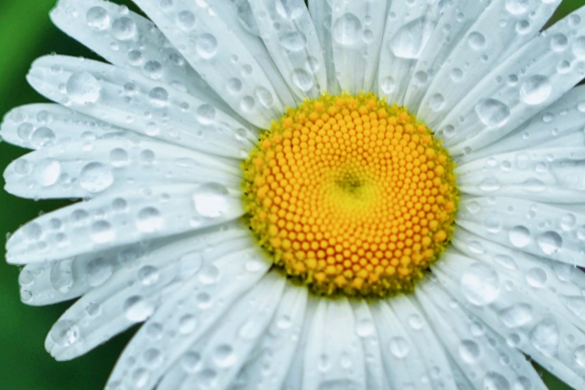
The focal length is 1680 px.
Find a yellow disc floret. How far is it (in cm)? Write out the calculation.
Pixel: (350, 195)
Edges: (250, 155), (451, 234)
Span in the image = sqrt((451 - 250)**2 + (234 - 155)**2) = 216 px
Actual span ~ 1.5 cm
Depth = focal length * actual span / span in the image = 1680 * 1.5 / 216 = 11.7 cm
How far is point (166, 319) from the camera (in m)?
0.109
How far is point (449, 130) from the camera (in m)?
0.120
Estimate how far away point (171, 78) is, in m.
0.115
